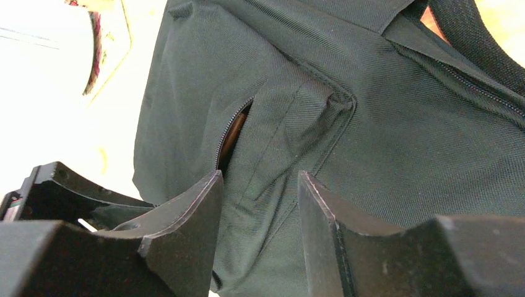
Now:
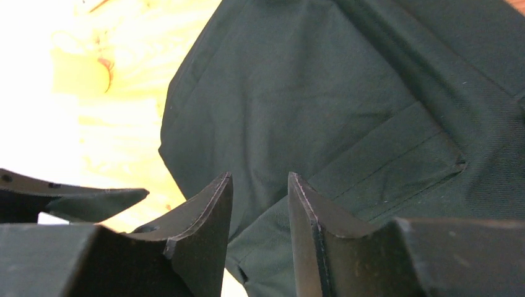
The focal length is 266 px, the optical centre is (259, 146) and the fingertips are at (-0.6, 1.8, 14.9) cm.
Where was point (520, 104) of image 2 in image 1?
[384, 37]
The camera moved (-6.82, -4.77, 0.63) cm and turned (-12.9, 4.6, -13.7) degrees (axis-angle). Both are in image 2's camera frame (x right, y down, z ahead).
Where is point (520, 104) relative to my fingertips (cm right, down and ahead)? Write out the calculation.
In image 1: (384, 37)
Lens distortion: small
Without the rotation = (384, 37) rotated by (12.9, -4.6, 13.7) degrees = (402, 0)
Parallax in x = 402 - 520 = -118 px
Pixels from centre = 402 - 259 = 143 px
Depth = (focal length · move right - pixels from centre · move ahead) / parallax = (266 · (-6.82) - 143 · 0.63) / (-118) = (-1814.12 - 90.09) / (-118) = -1904.21 / (-118) = 16.1 cm
Right of the camera = (x - centre x) · depth / focal length = (520 - 259) · 16.1 / 266 = 15.8 cm
Down from the camera = (y - centre y) · depth / focal length = (104 - 146) · 16.1 / 266 = -2.5 cm
Offset = (right, down, depth) - fingertips = (15.8, -2.5, 16.1) - (-0.6, 1.8, 14.9) = (16.4, -4.3, 1.2) cm
Between the fingers? no
